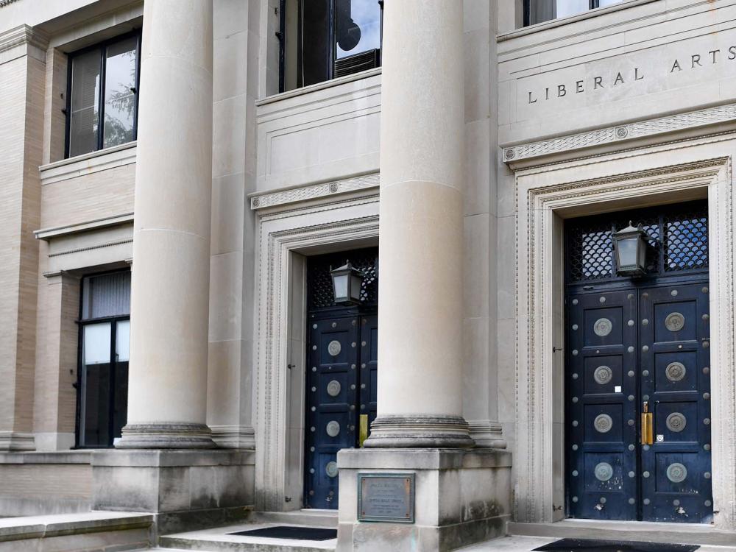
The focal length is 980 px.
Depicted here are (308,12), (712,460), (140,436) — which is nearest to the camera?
(712,460)

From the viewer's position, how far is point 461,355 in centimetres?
1216

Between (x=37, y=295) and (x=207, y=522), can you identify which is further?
(x=37, y=295)

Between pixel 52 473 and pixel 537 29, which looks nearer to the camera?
pixel 537 29

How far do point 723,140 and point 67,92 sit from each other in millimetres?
12962

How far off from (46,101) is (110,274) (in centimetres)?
390

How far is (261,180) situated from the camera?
1569 centimetres

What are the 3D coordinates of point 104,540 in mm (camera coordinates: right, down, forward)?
(-3353, 3372, 12453)

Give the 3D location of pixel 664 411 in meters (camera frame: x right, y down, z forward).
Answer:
(3.76, 1.71, 12.40)

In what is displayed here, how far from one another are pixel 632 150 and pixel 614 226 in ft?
3.96

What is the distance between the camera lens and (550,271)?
42.3 ft

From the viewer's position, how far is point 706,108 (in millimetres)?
11812

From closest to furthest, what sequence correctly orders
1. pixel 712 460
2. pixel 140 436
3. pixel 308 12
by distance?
pixel 712 460 → pixel 140 436 → pixel 308 12

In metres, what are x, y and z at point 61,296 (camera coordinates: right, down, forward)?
(-5.74, 0.38, 18.30)

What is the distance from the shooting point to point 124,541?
1277 cm

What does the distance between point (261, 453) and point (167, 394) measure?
1.87 m

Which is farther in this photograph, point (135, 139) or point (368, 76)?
point (135, 139)

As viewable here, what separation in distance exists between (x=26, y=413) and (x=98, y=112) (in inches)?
230

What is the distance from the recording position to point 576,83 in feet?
42.3

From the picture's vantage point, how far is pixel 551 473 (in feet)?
41.1

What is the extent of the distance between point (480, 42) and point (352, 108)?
2.37 metres

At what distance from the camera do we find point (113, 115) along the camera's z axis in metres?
18.7

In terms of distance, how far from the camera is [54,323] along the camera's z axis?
18344 mm
